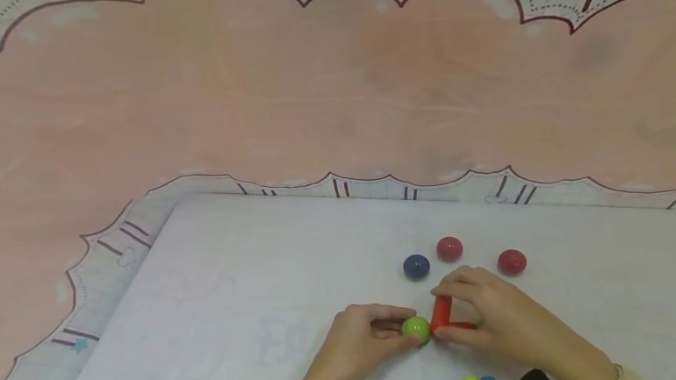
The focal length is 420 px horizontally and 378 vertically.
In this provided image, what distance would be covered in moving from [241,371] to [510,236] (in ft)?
1.298

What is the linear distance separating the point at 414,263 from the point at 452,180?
14.0cm

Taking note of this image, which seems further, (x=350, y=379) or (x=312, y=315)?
(x=312, y=315)

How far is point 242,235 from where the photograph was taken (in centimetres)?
63.0

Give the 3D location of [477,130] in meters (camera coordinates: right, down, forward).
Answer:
(0.164, -0.076, 0.482)

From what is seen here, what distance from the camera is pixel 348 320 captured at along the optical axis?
43.0 cm

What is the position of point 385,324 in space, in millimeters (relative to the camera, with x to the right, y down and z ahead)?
(56, 174, 484)

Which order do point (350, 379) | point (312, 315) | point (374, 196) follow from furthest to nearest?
1. point (374, 196)
2. point (312, 315)
3. point (350, 379)

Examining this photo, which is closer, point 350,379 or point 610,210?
point 350,379

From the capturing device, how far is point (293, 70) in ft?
1.447

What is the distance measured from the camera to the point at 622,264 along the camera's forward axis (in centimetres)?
50.7

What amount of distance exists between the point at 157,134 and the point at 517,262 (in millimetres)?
476

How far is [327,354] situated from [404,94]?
302mm

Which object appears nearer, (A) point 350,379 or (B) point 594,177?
(A) point 350,379

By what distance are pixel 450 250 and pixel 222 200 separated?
0.372 meters

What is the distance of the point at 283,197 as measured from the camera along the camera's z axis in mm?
683

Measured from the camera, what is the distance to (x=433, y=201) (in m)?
0.628

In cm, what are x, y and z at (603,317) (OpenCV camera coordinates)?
(31.3, 16.6, 46.3)

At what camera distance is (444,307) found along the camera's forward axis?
0.456 meters

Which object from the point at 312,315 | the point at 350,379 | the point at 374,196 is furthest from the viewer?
the point at 374,196

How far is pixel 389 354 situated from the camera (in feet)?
1.442

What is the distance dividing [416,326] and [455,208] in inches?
8.86

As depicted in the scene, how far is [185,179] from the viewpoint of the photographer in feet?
2.168
